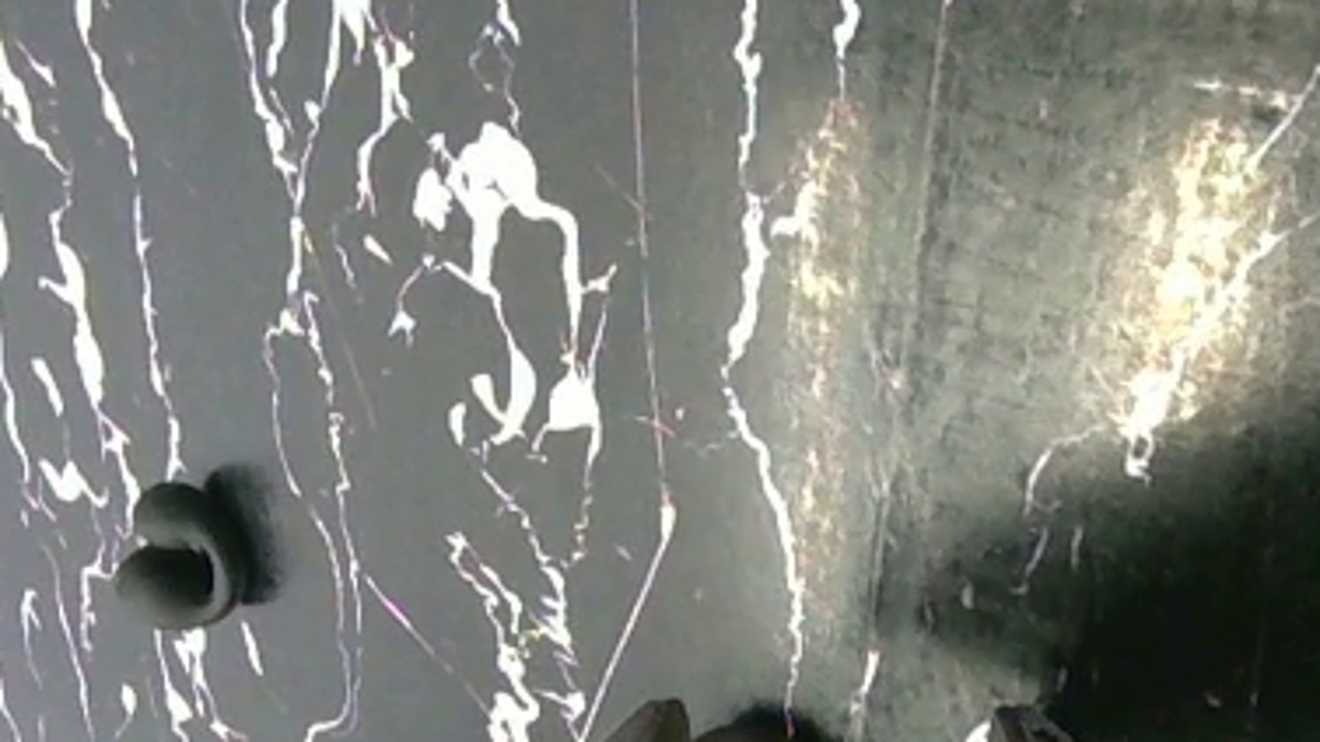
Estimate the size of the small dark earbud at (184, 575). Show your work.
True size: about 2.6 cm
Endpoints: (169, 632), (208, 490)
Apparent size = sqrt((208 - 169)^2 + (632 - 490)^2) = 147 px
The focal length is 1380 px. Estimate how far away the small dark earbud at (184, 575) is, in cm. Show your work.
Depth = focal length * true size / apparent size = 1380 * 2.6 / 147 = 24.4 cm
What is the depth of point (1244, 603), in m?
0.133
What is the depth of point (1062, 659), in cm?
14.7
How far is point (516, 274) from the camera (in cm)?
17.7
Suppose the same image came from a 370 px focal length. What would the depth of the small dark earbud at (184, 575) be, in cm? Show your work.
Depth = focal length * true size / apparent size = 370 * 2.6 / 147 = 6.5 cm
